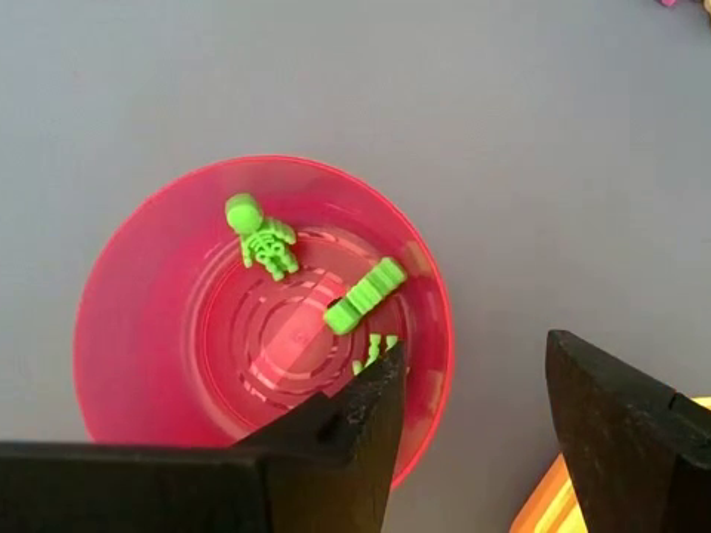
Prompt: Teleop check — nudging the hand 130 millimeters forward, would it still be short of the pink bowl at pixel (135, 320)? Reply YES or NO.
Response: NO

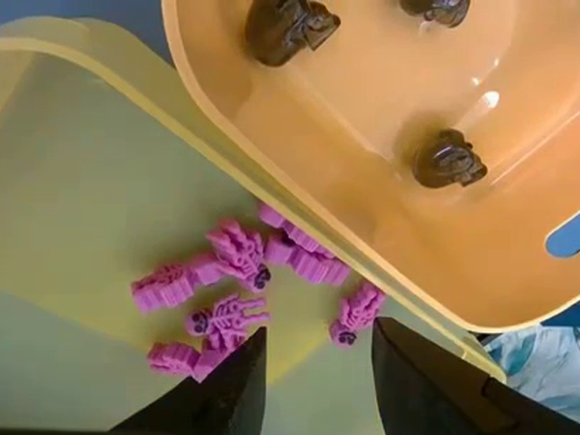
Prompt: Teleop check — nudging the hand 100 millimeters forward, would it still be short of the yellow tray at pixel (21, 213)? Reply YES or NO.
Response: NO

